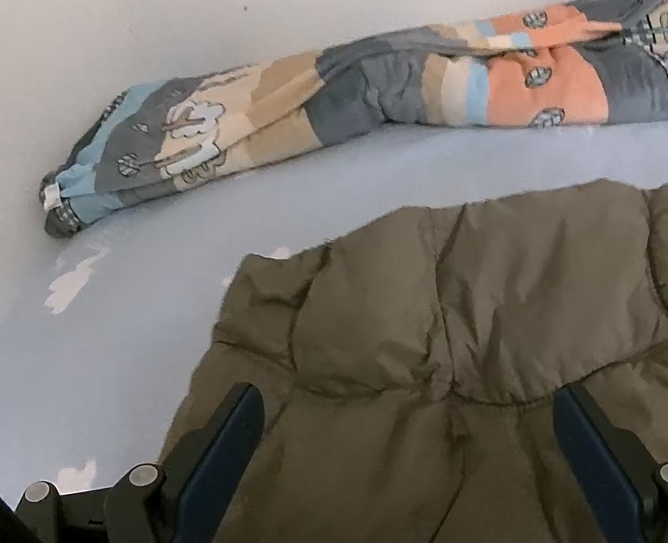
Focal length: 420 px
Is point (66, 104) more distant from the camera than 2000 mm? No
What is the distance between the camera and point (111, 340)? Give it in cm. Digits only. 42.9
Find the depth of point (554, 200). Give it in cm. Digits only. 15.4
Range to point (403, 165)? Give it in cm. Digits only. 53.0
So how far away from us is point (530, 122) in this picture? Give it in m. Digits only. 0.497
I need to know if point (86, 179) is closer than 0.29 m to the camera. No
